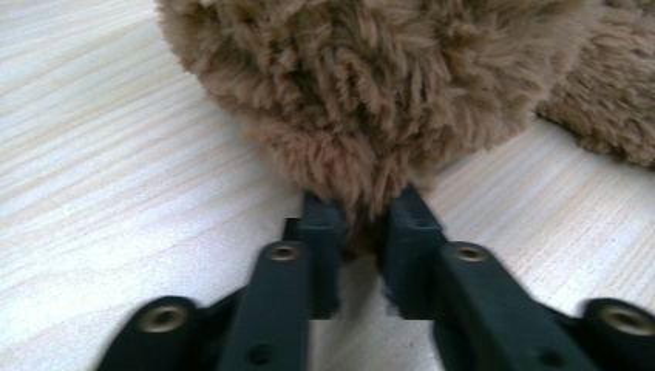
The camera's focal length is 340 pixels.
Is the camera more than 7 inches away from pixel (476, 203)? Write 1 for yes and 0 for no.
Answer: 0
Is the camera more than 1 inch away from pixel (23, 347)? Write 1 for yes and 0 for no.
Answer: 1
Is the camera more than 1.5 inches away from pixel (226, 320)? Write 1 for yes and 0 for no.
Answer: 1
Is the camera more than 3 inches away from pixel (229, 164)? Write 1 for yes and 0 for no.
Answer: 1
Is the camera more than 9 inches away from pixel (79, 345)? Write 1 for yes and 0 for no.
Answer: 0
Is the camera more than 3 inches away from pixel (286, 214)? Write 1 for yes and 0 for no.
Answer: 1
